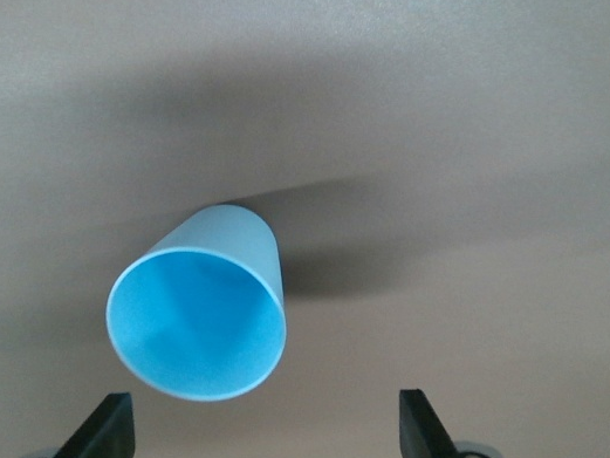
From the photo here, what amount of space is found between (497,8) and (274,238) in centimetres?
15.9

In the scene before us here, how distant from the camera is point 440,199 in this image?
25.0 centimetres

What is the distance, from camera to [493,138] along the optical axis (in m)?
0.237

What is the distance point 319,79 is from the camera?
0.227 meters

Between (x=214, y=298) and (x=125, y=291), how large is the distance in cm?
6.9

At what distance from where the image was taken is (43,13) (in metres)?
0.218

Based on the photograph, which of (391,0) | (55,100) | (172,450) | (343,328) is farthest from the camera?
(172,450)

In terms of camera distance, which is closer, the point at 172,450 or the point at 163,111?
the point at 163,111

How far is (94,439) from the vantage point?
0.390ft

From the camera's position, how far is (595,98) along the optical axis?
22.8cm

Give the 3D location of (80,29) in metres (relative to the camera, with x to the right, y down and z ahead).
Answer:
(-0.111, -0.098, 0.221)

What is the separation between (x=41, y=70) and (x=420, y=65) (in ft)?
0.630

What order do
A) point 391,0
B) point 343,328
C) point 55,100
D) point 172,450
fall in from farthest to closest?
point 172,450
point 343,328
point 55,100
point 391,0

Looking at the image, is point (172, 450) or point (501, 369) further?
point (172, 450)

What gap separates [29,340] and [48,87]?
167mm

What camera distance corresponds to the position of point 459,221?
255 mm

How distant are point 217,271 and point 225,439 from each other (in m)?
0.138

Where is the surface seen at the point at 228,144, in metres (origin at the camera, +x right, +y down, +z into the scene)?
(-0.041, -0.045, 0.241)

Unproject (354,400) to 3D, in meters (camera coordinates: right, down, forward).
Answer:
(0.033, 0.116, 0.306)

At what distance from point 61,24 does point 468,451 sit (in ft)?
0.814

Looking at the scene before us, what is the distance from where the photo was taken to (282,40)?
221mm

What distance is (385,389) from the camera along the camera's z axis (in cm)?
30.2

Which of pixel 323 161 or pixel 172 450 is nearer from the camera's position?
pixel 323 161
